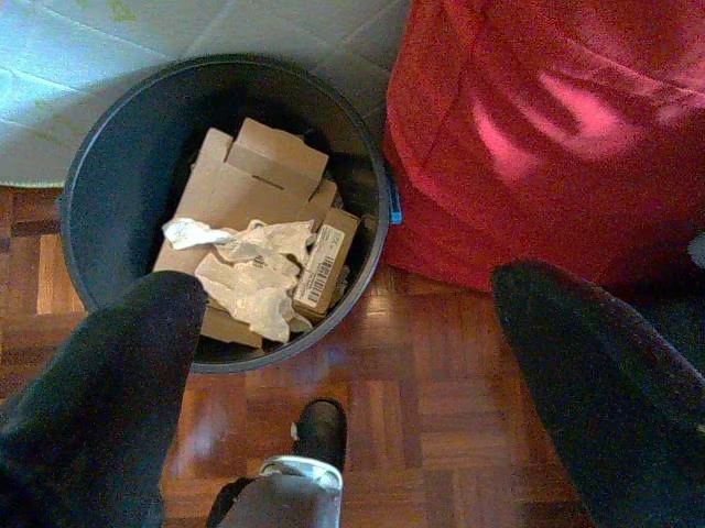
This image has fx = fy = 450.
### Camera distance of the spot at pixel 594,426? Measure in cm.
7.0

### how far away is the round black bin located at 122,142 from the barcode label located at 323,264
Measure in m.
0.251

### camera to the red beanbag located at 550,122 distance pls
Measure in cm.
27.3

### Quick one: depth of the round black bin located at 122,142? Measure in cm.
45.5

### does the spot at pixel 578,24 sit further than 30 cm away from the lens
No.

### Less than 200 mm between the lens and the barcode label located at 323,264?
No.

